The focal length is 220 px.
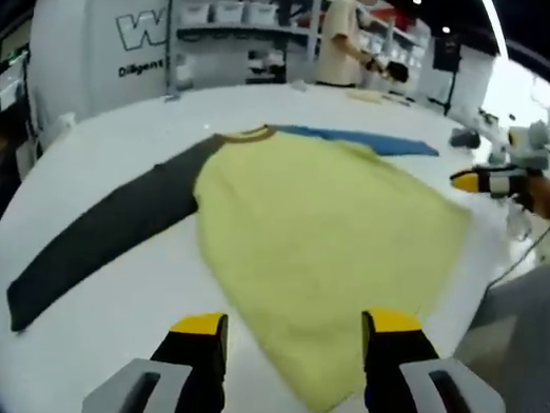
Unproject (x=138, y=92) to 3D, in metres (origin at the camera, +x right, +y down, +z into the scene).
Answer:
(-1.565, -1.296, 1.954)

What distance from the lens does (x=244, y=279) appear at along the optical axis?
0.18 meters

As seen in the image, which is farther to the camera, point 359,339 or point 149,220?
point 149,220

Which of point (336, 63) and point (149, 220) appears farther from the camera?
point (336, 63)

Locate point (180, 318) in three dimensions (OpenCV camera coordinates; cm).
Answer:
(-7.5, 8.6, 14.8)

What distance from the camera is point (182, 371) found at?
0.179ft

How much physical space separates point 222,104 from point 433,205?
0.64 metres

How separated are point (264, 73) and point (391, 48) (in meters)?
2.25

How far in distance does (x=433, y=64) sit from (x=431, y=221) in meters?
2.36

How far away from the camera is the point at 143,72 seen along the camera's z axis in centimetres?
185.3

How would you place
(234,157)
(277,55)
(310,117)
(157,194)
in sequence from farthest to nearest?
(277,55)
(310,117)
(234,157)
(157,194)

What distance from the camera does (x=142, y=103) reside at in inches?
29.84

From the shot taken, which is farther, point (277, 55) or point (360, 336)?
point (277, 55)

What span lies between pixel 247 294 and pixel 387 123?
28.08 inches

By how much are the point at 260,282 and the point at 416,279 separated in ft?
0.50

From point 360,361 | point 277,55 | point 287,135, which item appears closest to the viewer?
point 360,361

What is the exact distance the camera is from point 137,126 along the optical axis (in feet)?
1.65

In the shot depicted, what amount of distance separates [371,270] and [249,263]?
4.45 inches

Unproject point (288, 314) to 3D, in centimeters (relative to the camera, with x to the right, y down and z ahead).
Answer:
(0.9, 8.1, 15.6)

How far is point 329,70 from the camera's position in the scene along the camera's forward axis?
1.27 m

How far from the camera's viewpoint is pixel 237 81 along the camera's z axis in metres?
1.71

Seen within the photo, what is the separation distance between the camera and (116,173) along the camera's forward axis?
31.1 cm

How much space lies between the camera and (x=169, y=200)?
0.25m
